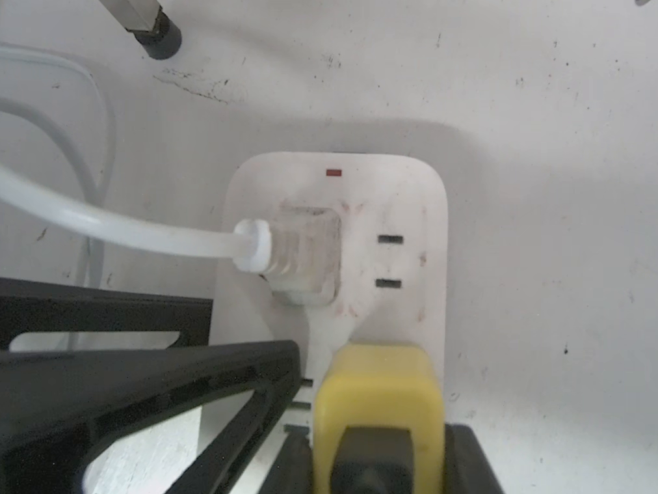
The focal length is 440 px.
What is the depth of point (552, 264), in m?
0.17
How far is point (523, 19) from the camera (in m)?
0.18
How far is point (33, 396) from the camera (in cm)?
7.7
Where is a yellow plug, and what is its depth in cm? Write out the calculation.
Position in the image: (378, 397)
Edges: (311, 455), (445, 455)
Size in the image = 445 - 311 = 134 px
True size ≈ 2.4 cm
Distance = focal length × true size / size in the image = 440 × 2.4 / 134 = 7.9 cm
